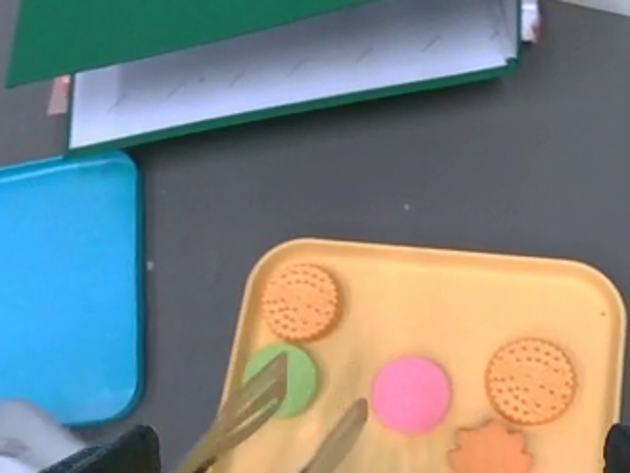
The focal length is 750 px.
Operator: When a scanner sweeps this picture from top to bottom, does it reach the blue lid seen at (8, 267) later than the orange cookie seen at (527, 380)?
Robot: no
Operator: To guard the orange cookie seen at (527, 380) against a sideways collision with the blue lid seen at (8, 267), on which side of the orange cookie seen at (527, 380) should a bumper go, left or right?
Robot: left
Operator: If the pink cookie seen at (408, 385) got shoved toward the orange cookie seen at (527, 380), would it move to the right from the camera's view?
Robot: yes
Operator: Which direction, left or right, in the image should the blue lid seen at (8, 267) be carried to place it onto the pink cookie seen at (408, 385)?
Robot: right
